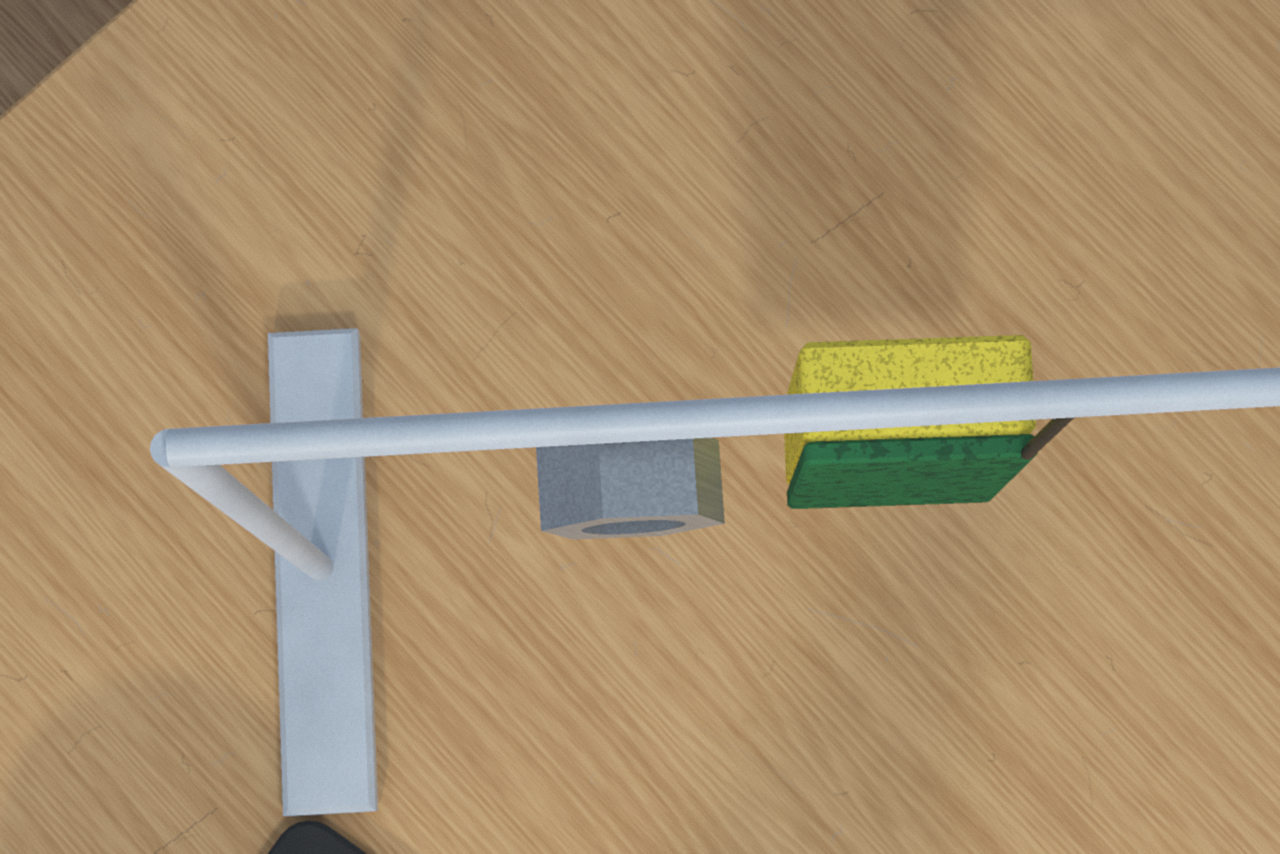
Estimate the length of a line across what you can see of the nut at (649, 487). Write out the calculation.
True size ≈ 4.3 cm
Endpoints: (539, 494), (721, 484)
Size in pixels = √((721 − 539)² + (494 − 484)²) = 182 px
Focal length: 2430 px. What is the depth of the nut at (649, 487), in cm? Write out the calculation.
Distance from the camera = focal length × true size / size in pixels = 2430 × 4.3 / 182 = 57.4 cm
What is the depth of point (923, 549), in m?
0.813
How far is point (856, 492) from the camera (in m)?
0.687
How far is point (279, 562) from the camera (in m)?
0.801
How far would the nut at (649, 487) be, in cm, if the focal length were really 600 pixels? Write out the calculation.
Distance from the camera = focal length × true size / size in pixels = 600 × 4.3 / 182 = 14.2 cm
